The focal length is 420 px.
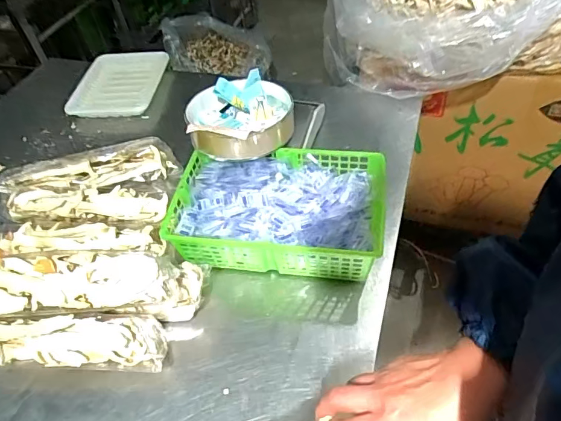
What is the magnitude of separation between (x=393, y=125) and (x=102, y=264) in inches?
26.29

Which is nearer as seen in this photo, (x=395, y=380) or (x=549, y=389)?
(x=549, y=389)

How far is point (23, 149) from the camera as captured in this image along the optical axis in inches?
38.66

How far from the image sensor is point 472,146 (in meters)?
1.147

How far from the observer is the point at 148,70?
1141 mm

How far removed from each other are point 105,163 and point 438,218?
1.020 metres

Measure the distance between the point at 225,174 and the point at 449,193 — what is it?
0.814 metres

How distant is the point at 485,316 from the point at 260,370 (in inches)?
13.95

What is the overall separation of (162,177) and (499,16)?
2.476ft

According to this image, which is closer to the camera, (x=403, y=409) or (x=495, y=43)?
(x=403, y=409)

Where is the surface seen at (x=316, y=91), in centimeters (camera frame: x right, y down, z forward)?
(9.1, -29.9, 105.5)

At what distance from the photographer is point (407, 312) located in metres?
1.440

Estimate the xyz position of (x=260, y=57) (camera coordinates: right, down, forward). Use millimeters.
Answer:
(-96, -724, 1992)

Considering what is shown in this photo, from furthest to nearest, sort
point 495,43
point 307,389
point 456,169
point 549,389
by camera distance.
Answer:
point 456,169, point 495,43, point 307,389, point 549,389

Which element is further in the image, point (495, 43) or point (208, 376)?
point (495, 43)

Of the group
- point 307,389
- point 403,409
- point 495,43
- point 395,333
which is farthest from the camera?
point 395,333

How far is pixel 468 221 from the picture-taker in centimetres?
133.5

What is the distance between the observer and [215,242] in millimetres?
642

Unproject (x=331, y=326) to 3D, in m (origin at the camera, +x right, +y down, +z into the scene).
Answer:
(0.078, 0.176, 0.640)

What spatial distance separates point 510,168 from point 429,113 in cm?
27.5

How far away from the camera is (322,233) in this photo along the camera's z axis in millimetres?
671

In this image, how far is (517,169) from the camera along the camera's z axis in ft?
3.781

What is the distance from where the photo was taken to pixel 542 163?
111.3cm
